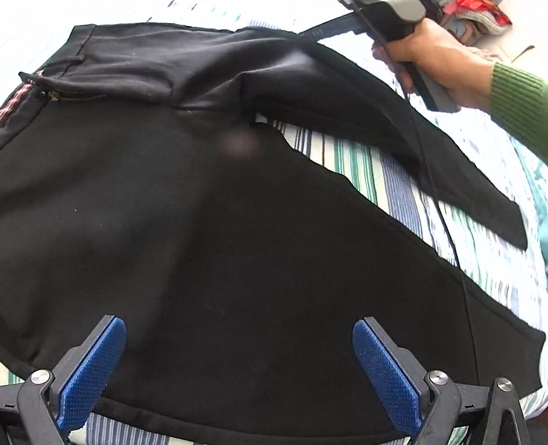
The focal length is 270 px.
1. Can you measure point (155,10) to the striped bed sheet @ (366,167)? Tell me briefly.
Roughly 384 millimeters.
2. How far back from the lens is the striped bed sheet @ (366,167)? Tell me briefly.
It's roughly 282 millimeters from the lens.
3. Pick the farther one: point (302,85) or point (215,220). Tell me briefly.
Point (302,85) sits farther back.
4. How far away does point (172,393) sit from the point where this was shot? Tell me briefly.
Its depth is about 124 millimeters.
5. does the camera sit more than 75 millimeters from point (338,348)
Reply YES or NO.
YES
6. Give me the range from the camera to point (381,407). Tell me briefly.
Its depth is about 165 millimeters.
